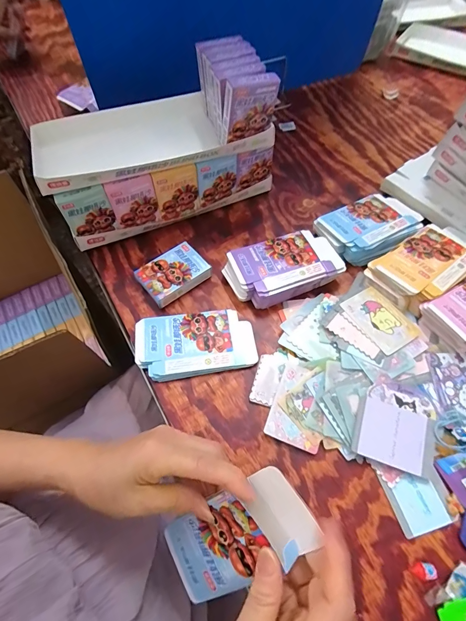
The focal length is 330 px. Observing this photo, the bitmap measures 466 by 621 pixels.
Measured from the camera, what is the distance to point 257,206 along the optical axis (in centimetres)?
57.3

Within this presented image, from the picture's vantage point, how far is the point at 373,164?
61.9 centimetres

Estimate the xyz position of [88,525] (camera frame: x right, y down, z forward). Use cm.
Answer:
(-14.2, 21.2, 32.4)

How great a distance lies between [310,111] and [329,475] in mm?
698

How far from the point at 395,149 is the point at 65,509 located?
30.29 inches

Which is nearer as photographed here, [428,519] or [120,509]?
[120,509]

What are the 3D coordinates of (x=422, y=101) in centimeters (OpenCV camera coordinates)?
(41.1, -45.4, 71.2)

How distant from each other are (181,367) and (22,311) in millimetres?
528

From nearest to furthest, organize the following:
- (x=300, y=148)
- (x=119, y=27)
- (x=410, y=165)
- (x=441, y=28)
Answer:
(x=119, y=27) < (x=410, y=165) < (x=300, y=148) < (x=441, y=28)

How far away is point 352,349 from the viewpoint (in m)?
0.408

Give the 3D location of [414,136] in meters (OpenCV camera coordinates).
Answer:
(0.366, -0.350, 0.662)

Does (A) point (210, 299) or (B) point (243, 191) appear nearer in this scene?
(A) point (210, 299)

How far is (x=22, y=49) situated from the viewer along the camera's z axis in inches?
34.82

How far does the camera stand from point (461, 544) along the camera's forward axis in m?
0.326

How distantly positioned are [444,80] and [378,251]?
0.595 meters

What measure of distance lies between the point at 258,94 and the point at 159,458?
1.413ft

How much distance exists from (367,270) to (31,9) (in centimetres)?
123.7

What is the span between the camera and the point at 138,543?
32.6 cm

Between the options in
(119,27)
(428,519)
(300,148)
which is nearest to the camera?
(428,519)

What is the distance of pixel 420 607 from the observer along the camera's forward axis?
1.001 feet

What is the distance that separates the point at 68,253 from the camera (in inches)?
52.85

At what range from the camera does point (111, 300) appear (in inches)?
19.05
